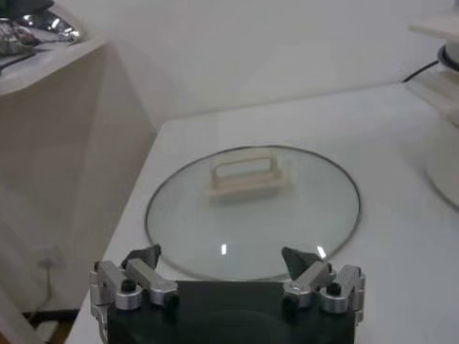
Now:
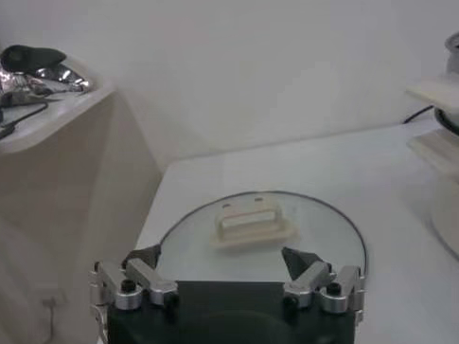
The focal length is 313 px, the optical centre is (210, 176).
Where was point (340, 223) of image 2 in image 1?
[335, 174]
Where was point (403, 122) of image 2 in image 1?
[403, 81]
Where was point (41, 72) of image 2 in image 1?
[28, 20]
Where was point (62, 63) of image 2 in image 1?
[50, 9]
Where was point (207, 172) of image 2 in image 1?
[202, 129]
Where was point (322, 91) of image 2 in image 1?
[321, 46]
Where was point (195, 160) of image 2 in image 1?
[190, 118]
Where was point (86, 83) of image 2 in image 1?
[76, 33]
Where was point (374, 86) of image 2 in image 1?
[375, 42]
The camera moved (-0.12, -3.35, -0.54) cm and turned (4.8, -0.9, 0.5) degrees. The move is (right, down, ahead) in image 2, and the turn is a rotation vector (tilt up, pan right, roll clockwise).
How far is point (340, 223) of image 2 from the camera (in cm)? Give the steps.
In image 1: (335, 174)
Lens distortion: small
Without the rotation = (335, 174) rotated by (-4.8, 0.9, -0.5) degrees = (341, 199)
Parallax in y = 199 - 223 = -24 px
Pixels from centre = 199 - 176 = 23 px
Depth = (focal length * move down - pixels from centre * move ahead) / parallax = (313 * (-3.35) - 23 * (-0.54)) / (-24) = (-1048.55 - (-12.42)) / (-24) = -1036.13 / (-24) = 43.2 cm
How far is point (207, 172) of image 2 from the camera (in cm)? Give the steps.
In image 1: (202, 129)
Lens distortion: small
Without the rotation = (202, 129) rotated by (-4.8, 0.9, -0.5) degrees = (207, 156)
Parallax in y = 156 - 172 = -16 px
Pixels from centre = 156 - 176 = -20 px
Depth = (focal length * move down - pixels from centre * move ahead) / parallax = (313 * (-3.35) - (-20) * (-0.54)) / (-16) = (-1048.55 - 10.8) / (-16) = -1059.35 / (-16) = 66.2 cm
